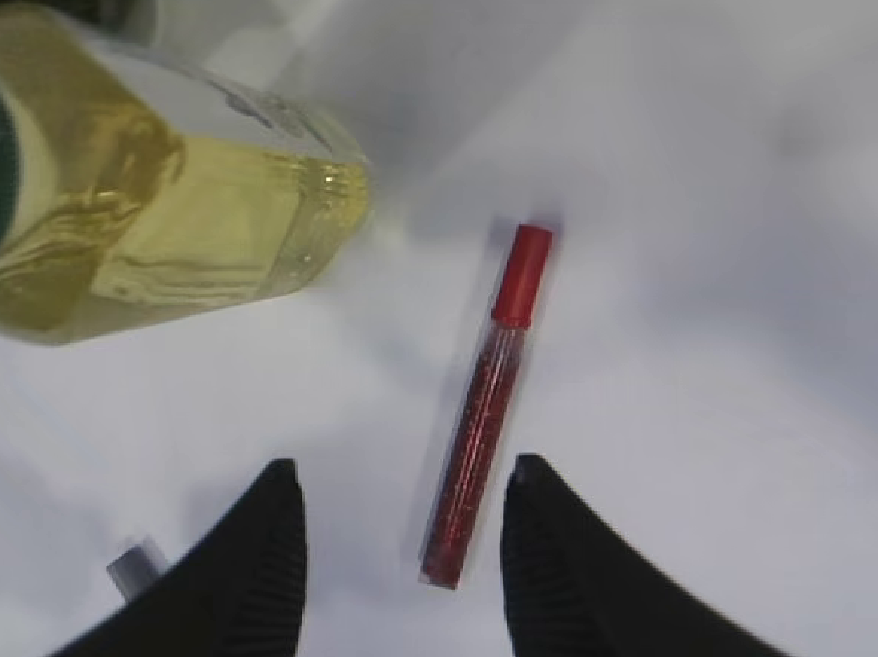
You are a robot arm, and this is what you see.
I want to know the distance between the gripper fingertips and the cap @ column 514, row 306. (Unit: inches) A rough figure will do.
5 inches
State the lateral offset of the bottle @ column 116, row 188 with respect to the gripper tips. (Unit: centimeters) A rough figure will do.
5 centimeters left
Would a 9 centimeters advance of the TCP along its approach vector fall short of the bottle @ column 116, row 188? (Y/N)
N
